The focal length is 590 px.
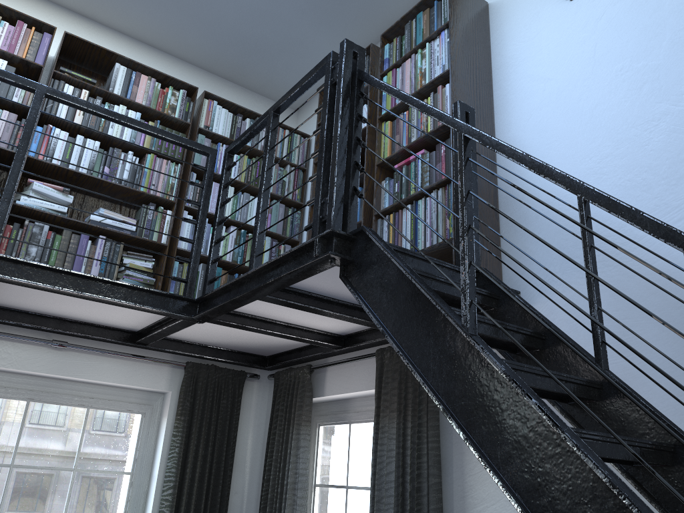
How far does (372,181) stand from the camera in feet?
10.4

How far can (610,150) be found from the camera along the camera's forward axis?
7.47ft

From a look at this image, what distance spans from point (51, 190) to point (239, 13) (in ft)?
5.35

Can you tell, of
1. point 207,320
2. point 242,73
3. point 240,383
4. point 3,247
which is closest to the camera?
point 207,320

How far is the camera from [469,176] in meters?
1.63

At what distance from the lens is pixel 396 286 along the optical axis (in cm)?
175

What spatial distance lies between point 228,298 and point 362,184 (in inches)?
42.4

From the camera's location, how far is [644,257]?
6.70 ft

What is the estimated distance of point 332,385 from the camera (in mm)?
3363

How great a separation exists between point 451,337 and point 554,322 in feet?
3.07

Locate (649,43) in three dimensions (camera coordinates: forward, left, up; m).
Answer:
(2.27, -1.18, 0.73)

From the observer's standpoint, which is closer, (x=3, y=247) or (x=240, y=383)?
(x=3, y=247)

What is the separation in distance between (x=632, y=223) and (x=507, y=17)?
214 centimetres

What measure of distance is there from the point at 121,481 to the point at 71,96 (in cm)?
216

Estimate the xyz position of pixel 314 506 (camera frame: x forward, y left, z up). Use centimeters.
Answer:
(341, 16, -158)

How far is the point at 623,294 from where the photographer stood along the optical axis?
1159 millimetres

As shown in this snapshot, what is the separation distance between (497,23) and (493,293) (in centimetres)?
160

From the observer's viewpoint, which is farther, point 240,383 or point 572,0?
point 240,383

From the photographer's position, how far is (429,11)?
3126 millimetres

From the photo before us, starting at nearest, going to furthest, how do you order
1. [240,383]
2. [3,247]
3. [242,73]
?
[3,247]
[240,383]
[242,73]

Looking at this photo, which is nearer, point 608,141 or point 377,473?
point 608,141

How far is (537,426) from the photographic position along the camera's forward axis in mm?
1233

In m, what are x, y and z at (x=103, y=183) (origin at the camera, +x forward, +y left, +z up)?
(3.45, 1.39, 0.29)
